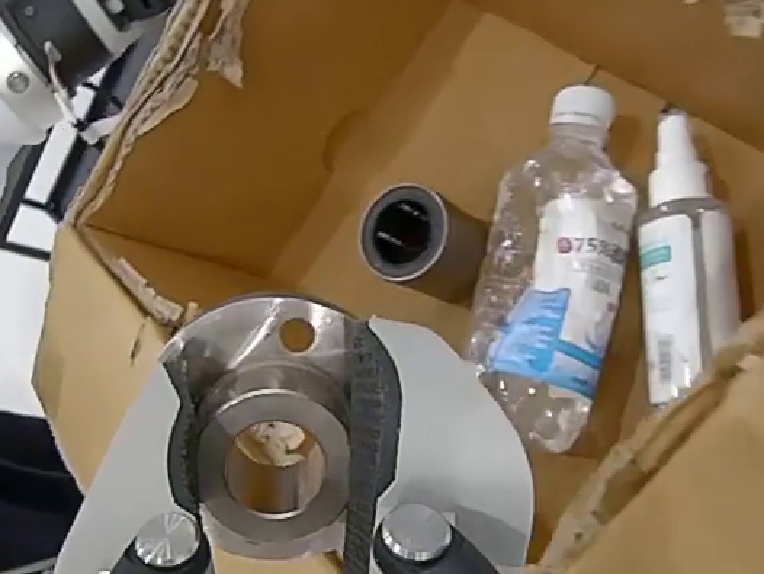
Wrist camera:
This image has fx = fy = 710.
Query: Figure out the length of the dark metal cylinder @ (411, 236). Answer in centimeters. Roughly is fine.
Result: That's around 7cm.
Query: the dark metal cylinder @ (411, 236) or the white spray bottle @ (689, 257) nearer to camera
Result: The white spray bottle, it seems.
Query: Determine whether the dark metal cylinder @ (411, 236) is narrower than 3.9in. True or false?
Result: True
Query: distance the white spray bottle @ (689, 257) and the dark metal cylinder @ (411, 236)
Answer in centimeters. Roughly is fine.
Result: Just about 14cm.
